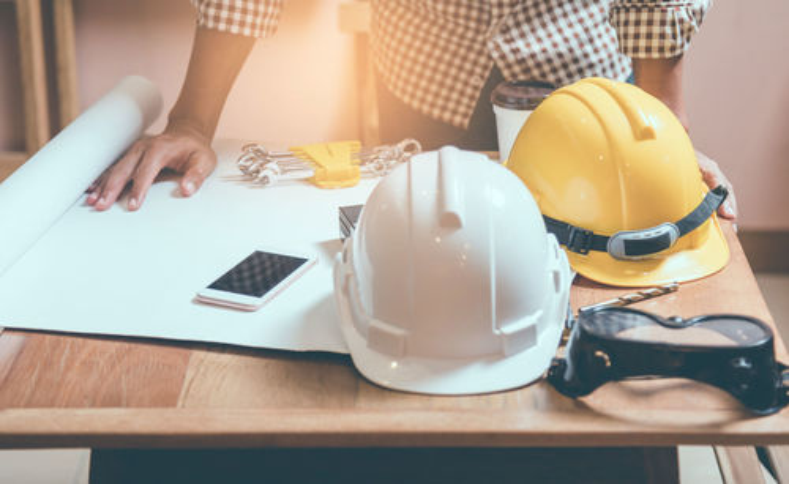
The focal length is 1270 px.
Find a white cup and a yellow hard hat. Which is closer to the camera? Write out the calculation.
White cup: at (515, 109), depth: about 150.9 cm
Yellow hard hat: at (620, 185), depth: about 125.2 cm
Depths: 125.2 < 150.9
Closer to the camera: yellow hard hat
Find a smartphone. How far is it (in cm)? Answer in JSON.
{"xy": [254, 279], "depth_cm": 126.4}
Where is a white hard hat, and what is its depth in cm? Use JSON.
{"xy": [452, 279], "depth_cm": 108.6}
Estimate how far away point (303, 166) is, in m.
1.607
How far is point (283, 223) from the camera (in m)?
1.427
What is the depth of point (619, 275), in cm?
126.9
